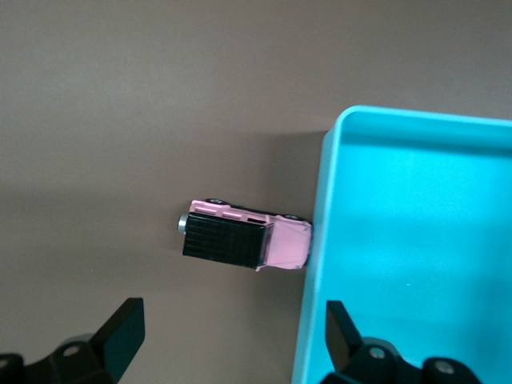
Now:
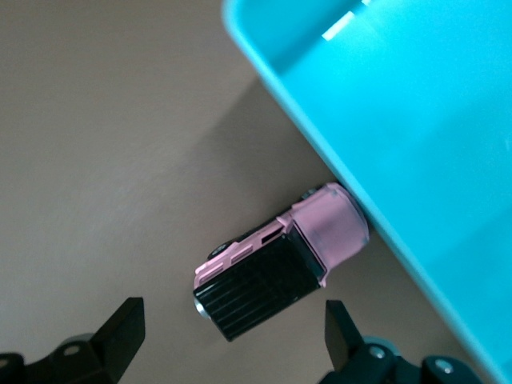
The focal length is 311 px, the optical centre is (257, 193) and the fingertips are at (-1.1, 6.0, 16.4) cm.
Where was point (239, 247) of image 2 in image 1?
[231, 211]
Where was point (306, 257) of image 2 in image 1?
[262, 248]
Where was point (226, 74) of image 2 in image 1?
[314, 114]
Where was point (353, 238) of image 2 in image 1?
[292, 260]
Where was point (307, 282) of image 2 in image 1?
[252, 260]
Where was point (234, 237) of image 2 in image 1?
[229, 201]
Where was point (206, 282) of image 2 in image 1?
[200, 214]
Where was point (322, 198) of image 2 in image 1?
[296, 225]
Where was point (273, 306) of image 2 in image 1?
[223, 257]
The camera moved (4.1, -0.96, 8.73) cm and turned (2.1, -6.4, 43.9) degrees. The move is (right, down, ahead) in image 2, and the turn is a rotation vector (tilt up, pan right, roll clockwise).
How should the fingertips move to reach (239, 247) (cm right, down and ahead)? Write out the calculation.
In image 1: (231, 211)
Lens distortion: small
With the camera's turn undone = (231, 211) rotated by (-2.1, 6.4, -43.9) degrees = (286, 222)
Disparity in x = 286 - 239 = 47 px
Pixels from centre = 286 - 257 = 29 px
Depth = (focal length * move right - pixels from centre * move ahead) / disparity = (311 * 4.1 - 29 * 8.73) / 47 = (1275.1 - 253.17) / 47 = 1021.93 / 47 = 21.7 cm
Right of the camera = (x - centre x) * depth / focal length = (239 - 257) * 21.7 / 311 = -1.3 cm
Down from the camera = (y - centre y) * depth / focal length = (247 - 193) * 21.7 / 311 = 3.8 cm
Offset = (right, down, depth) - fingertips = (-1.3, 3.8, 21.7) - (-1.1, 6.0, 16.4) = (-0.2, -2.2, 5.3) cm
Would the fingertips close on that exact spot? no
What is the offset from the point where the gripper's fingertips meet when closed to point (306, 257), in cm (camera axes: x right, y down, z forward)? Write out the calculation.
In image 1: (262, 248)
Lens distortion: small
With the camera's turn undone = (262, 248) rotated by (-2.1, 6.4, -43.9) degrees = (336, 228)
Disparity in x = 336 - 306 = 30 px
Pixels from centre = 336 - 257 = 79 px
Depth = (focal length * move right - pixels from centre * move ahead) / disparity = (311 * 4.1 - 79 * 8.73) / 30 = (1275.1 - 689.67) / 30 = 585.43 / 30 = 19.5 cm
Right of the camera = (x - centre x) * depth / focal length = (306 - 257) * 19.5 / 311 = 3.1 cm
Down from the camera = (y - centre y) * depth / focal length = (257 - 193) * 19.5 / 311 = 4.0 cm
Offset = (right, down, depth) - fingertips = (3.1, 4.0, 19.5) - (-1.1, 6.0, 16.4) = (4.2, -2.0, 3.1) cm
Would the fingertips close on that exact spot? no
